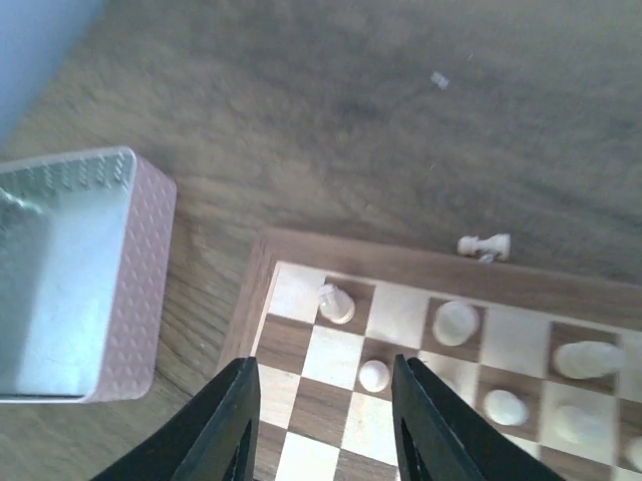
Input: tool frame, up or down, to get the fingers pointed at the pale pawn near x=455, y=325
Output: down
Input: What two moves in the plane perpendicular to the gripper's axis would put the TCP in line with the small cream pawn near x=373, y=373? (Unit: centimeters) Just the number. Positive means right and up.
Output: [+2.7, -8.4]
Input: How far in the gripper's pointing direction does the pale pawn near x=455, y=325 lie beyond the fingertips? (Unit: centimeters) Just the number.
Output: 6.1
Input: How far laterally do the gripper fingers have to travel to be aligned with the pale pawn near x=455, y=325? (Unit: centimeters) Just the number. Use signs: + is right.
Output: +5.4
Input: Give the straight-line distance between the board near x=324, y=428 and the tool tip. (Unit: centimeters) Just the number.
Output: 13.3
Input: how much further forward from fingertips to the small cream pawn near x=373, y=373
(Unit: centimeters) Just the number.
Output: 9.0
